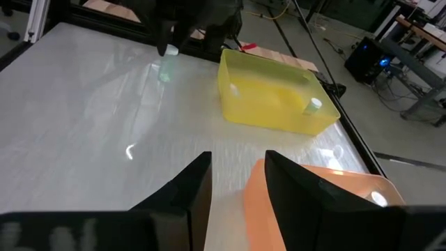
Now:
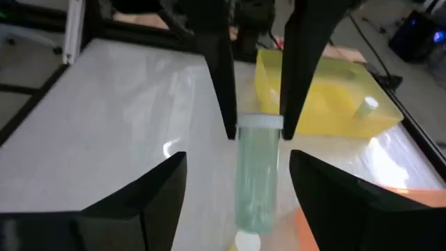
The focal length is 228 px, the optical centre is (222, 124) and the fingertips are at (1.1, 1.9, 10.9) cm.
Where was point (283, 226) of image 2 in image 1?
[232, 201]
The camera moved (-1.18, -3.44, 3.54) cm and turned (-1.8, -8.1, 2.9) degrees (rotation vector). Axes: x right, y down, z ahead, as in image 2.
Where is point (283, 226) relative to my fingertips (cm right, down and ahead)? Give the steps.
Same point in image 1: (232, 201)
Lens distortion: small
With the camera's turn undone = (232, 201) rotated by (1.8, 8.1, -2.9) degrees = (268, 193)
Shift in y = 193 − 226 = -33 px
Pixels from centre = 193 − 124 = 69 px
Depth = (focal length × move down − pixels from centre × move ahead) / shift = (228 × (-3.44) − 69 × 3.54) / (-33) = (-784.32 − 244.26) / (-33) = -1028.58 / (-33) = 31.2 cm
Right of the camera ≈ 8.5 cm
Down from the camera ≈ 14.1 cm
From the fingertips = (right, down, depth) − fingertips = (8.5, 14.1, 31.2) − (1.1, 1.9, 10.9) = (7.4, 12.2, 20.3) cm
Between the fingers? no
